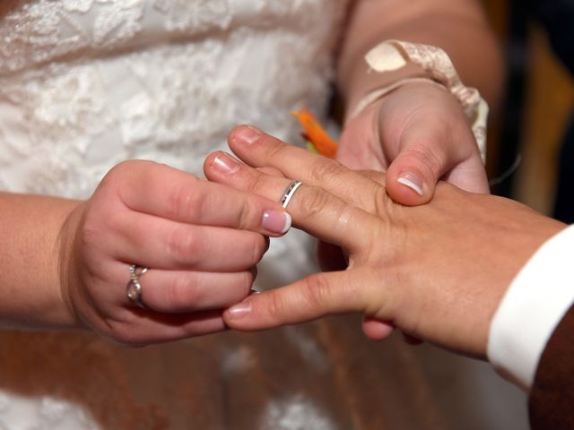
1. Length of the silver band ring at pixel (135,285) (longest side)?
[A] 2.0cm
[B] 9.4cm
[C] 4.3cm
[A] 2.0cm
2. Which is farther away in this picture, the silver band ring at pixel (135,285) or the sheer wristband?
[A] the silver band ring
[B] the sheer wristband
[B] the sheer wristband
